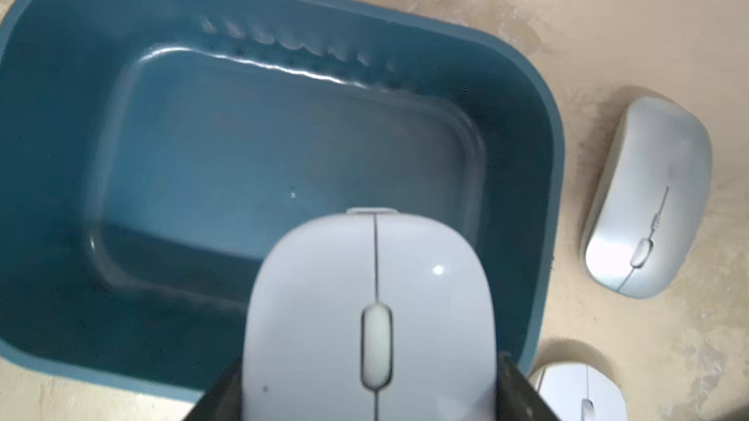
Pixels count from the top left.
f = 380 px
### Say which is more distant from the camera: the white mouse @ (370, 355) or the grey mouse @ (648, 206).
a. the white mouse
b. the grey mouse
b. the grey mouse

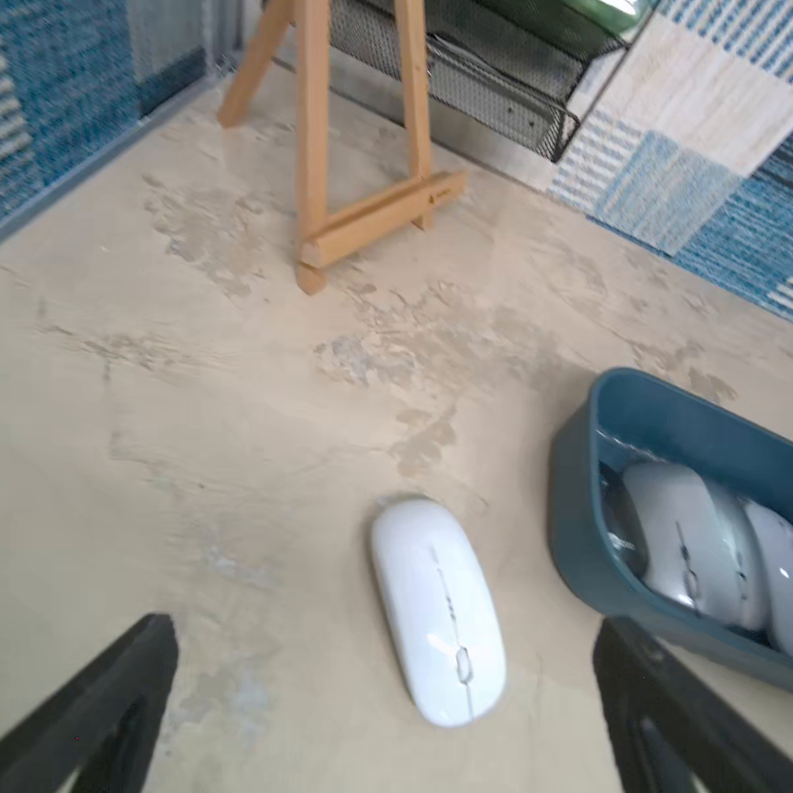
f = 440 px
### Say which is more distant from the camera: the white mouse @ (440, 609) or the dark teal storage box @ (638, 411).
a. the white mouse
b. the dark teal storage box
b. the dark teal storage box

